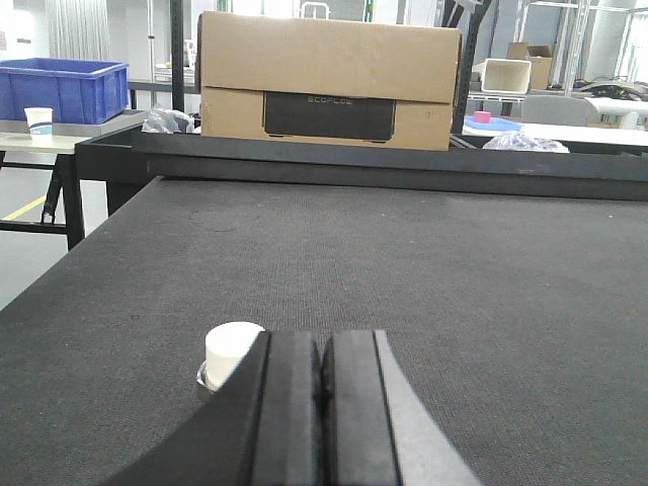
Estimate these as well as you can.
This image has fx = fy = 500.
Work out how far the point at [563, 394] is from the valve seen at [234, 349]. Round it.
about 24 centimetres
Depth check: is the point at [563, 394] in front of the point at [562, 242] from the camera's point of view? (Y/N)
Y
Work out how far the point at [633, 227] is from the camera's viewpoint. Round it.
about 78 centimetres
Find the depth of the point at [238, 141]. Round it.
about 86 centimetres
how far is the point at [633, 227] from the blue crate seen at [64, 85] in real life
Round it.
about 128 centimetres
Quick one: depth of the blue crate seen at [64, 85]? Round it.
about 127 centimetres
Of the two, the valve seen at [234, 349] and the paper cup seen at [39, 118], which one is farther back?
the paper cup
